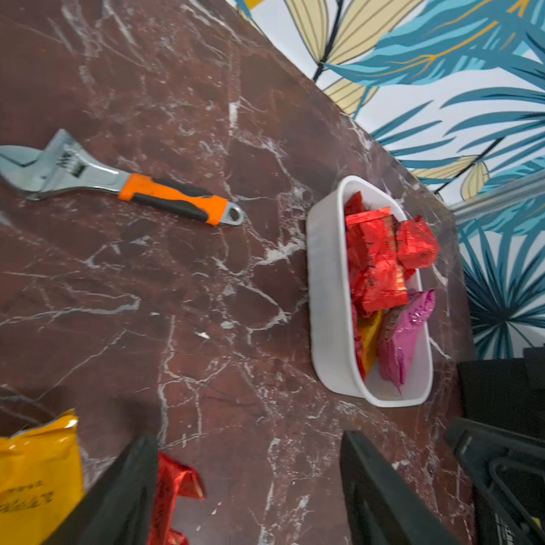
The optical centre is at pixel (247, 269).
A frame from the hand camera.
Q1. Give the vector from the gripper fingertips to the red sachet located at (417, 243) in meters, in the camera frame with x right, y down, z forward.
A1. [0.196, -0.081, 0.258]

